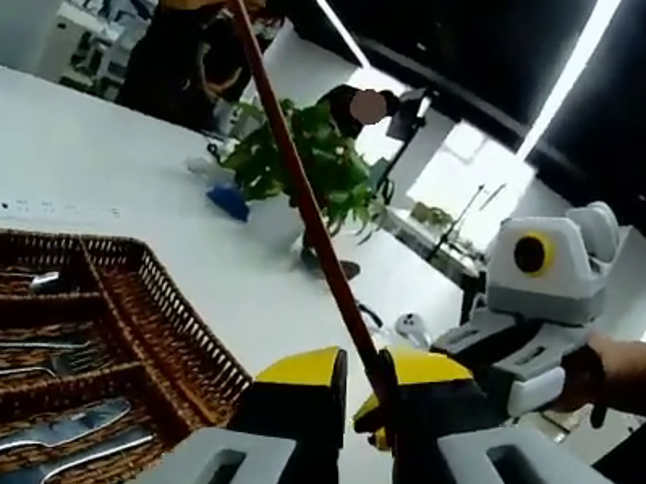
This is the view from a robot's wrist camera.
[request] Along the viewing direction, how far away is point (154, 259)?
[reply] 15.1 inches
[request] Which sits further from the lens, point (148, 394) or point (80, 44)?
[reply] point (80, 44)
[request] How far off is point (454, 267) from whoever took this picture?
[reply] 119.3 inches
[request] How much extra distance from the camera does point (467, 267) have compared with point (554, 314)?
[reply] 110.0 inches
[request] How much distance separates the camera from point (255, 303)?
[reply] 21.6 inches
